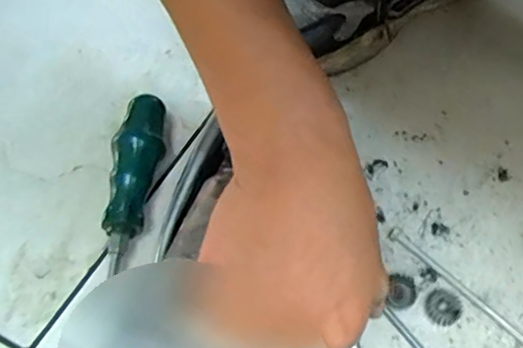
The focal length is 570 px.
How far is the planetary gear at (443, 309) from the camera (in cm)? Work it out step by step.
Endpoints: (423, 307), (462, 307)
Real size ~ 2.4 cm
Size in pixels = 462 - 423 = 39 px
Distance = focal length * real size / size in pixels = 570 * 2.4 / 39 = 35.1 cm
